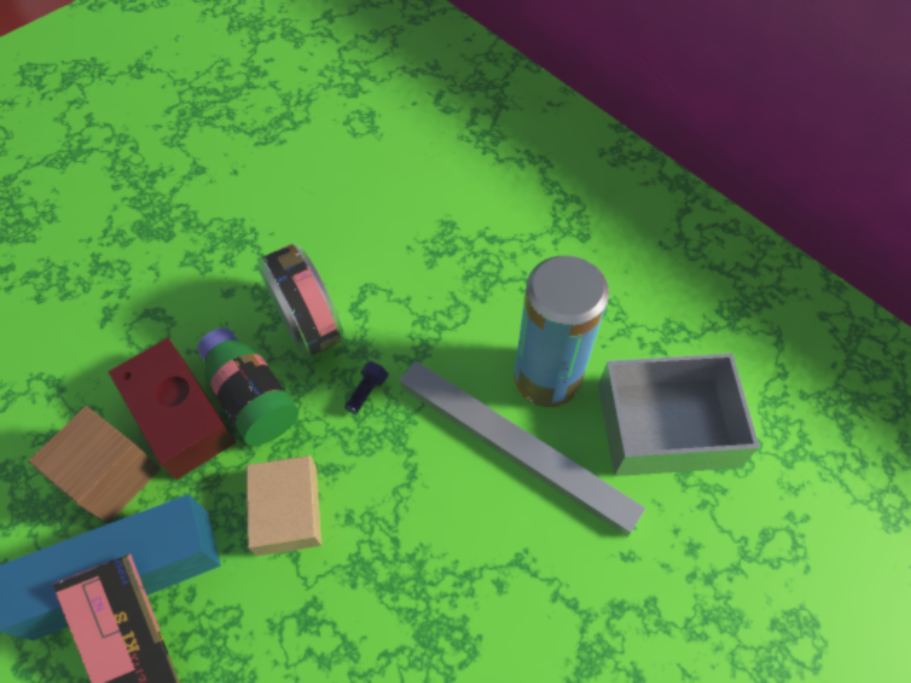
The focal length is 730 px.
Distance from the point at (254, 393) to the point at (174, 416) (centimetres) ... 6.1 cm
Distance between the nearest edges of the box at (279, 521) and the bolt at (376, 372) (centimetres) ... 4.8 cm
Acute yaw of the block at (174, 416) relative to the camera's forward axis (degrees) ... 36°
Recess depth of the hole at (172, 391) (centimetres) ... 0.7 cm
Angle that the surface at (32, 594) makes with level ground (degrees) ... 0°
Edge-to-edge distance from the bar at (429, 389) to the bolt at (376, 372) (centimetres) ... 1.1 cm
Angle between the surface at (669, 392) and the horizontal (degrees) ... 0°
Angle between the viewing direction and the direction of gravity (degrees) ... 29°
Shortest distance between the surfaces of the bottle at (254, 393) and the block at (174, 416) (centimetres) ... 0.6 cm
